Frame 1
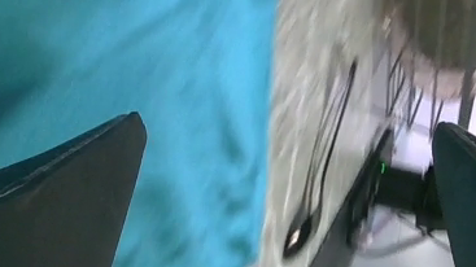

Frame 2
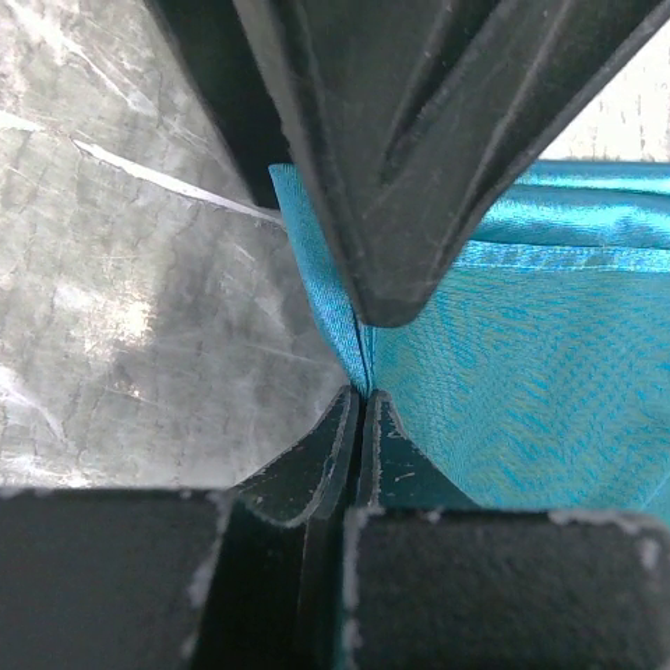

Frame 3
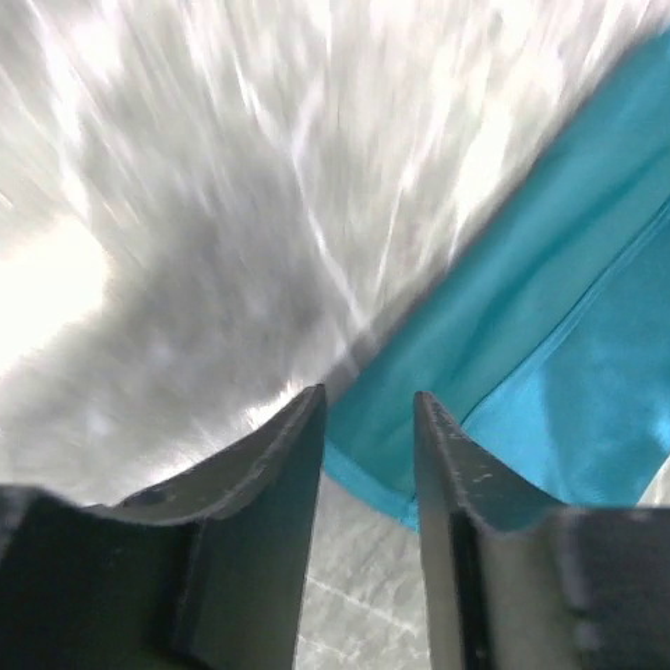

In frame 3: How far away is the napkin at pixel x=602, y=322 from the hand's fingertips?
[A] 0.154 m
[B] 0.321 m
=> [A]
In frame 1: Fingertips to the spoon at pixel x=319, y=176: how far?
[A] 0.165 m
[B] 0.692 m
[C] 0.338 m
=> [C]
